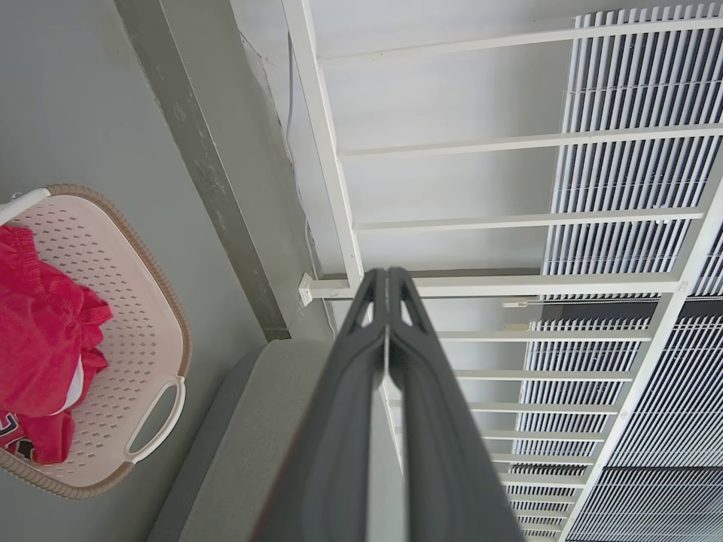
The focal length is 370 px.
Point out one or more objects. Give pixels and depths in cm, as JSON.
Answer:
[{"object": "basket", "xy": [133, 302], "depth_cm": 48.1}]

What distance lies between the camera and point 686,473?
138.4 centimetres

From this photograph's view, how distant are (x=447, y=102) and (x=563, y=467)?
4.831 feet

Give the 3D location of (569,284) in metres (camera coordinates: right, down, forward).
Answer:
(0.522, 0.035, 0.902)

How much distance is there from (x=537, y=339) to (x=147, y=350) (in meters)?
1.023

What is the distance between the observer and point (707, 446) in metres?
1.311

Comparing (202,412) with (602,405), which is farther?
(602,405)

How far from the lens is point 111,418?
44.1 centimetres

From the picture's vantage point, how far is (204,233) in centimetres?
75.7

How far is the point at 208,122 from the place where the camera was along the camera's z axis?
660 mm

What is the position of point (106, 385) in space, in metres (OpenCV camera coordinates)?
(-0.329, 0.147, 0.477)

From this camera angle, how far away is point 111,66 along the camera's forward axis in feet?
1.783

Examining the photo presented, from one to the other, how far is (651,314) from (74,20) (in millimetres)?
1405

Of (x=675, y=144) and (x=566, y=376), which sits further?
(x=566, y=376)

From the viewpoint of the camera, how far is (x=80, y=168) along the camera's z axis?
0.497 metres

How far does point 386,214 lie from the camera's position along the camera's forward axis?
995 mm

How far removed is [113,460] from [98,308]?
0.182m

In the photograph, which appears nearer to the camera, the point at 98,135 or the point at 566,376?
the point at 98,135
